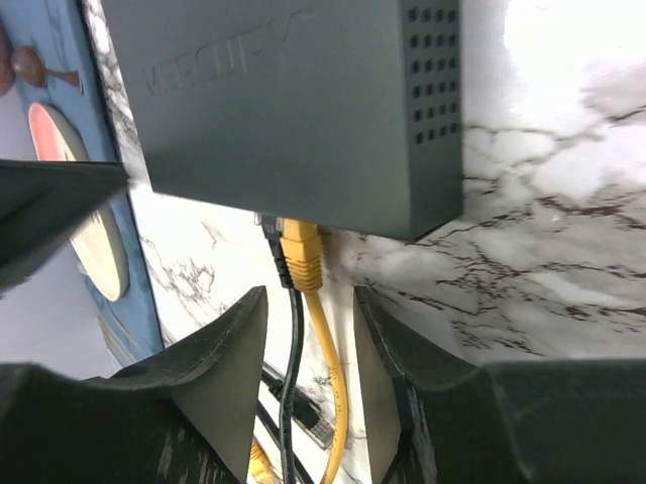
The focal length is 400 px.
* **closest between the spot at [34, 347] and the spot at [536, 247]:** the spot at [536, 247]
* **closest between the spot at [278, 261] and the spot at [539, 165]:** the spot at [539, 165]
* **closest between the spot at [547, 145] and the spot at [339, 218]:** the spot at [547, 145]
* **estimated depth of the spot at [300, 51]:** 9.8cm
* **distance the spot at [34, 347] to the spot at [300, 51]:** 67.8cm
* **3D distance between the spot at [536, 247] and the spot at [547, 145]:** 2.5cm
